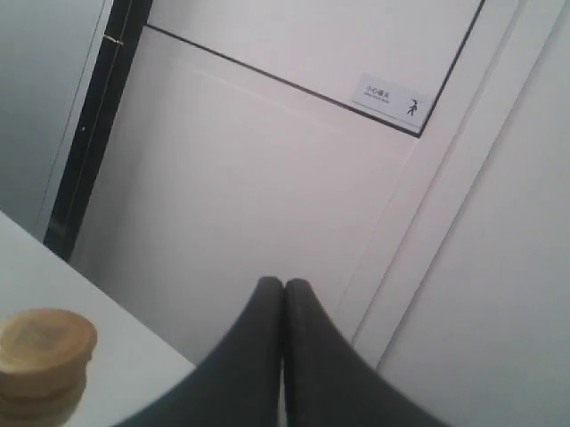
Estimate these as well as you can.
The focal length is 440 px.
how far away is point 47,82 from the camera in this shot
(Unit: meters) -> 1.171 meters from the camera.
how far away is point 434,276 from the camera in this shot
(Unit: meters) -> 0.852 meters from the camera.
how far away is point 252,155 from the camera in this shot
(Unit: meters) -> 1.050 meters from the camera.
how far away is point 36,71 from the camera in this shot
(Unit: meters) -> 1.181 meters from the camera.
